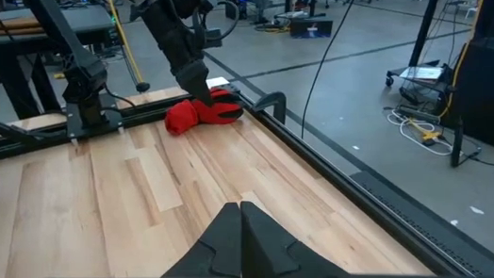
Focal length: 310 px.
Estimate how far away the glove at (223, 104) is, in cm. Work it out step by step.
True span ~ 10.4 cm
Opposite edges: (198, 116), (239, 98)
Span in pixels = sqrt((239 - 198)**2 + (116 - 98)**2) = 45 px
Distance from the camera = focal length * true span / span in pixels = 310 * 10.4 / 45 = 71.6 cm
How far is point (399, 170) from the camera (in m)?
1.856
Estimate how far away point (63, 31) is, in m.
0.612
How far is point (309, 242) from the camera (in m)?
0.441
